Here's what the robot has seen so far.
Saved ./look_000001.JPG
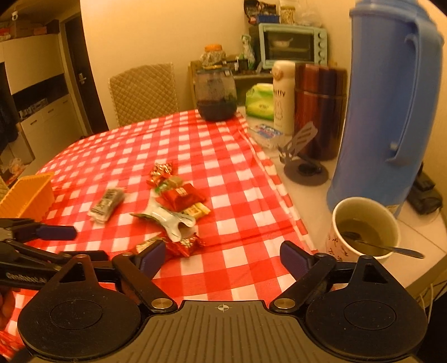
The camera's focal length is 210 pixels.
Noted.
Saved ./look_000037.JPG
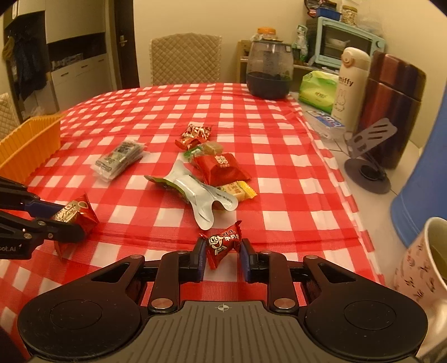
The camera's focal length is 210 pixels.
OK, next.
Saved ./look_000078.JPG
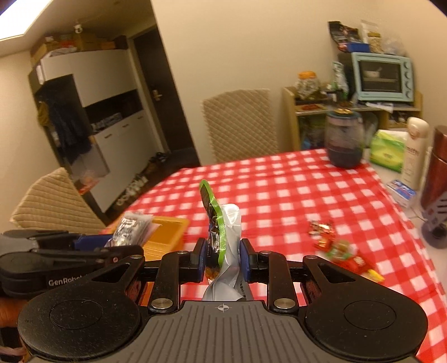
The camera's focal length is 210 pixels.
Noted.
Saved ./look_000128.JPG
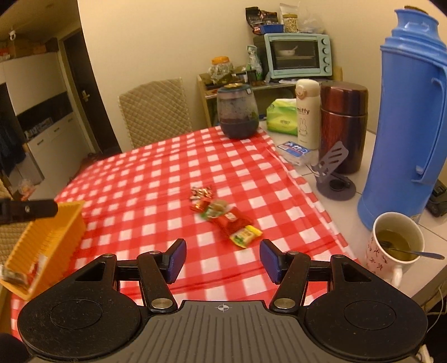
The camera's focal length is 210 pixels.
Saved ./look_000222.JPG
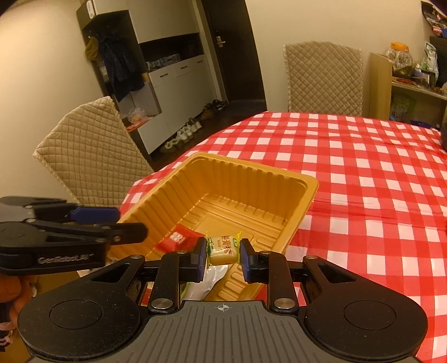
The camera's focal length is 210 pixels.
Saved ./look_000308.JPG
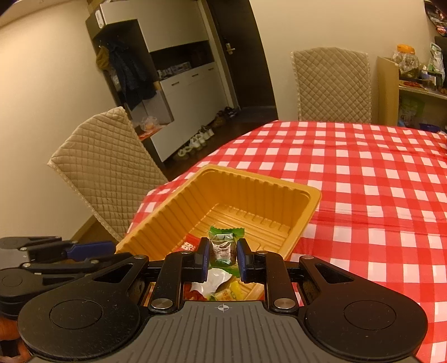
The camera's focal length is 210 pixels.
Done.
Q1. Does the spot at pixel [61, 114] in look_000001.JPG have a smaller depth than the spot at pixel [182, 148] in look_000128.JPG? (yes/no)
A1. No.

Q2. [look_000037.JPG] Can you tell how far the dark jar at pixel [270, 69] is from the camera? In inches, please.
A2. 17.7 inches.

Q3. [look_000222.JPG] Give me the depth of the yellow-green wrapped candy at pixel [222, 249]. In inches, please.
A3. 5.3 inches.

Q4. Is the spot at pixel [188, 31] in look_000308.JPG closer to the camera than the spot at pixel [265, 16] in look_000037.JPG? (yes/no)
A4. No.

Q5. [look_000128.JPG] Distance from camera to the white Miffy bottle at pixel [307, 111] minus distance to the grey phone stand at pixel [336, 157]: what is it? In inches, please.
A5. 4.4 inches.

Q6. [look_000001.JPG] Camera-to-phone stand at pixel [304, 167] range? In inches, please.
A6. 15.1 inches.

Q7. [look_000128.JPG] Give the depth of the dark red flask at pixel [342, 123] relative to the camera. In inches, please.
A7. 14.3 inches.

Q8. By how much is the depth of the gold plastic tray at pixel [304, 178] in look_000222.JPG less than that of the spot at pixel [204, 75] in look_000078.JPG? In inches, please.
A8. 42.0 inches.

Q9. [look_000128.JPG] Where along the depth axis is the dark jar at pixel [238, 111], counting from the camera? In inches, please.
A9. 23.0 inches.

